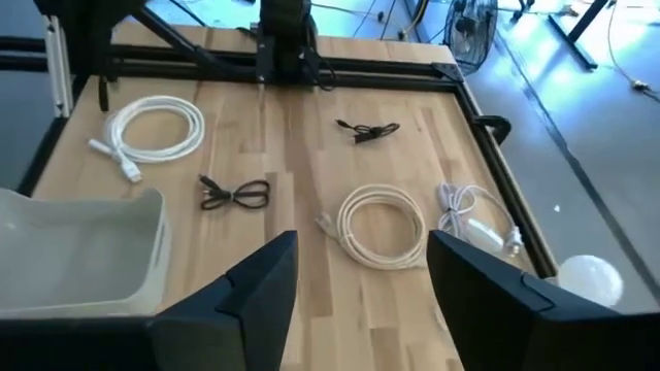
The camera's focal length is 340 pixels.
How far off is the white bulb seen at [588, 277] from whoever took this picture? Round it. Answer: About 0.35 metres.
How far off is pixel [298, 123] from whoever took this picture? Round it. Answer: About 0.62 metres.
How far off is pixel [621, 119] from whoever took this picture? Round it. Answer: About 2.35 metres.
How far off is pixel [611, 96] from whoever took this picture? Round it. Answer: About 2.50 metres.
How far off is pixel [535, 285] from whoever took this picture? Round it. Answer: About 0.07 metres.
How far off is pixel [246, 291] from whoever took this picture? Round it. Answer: About 0.07 metres.
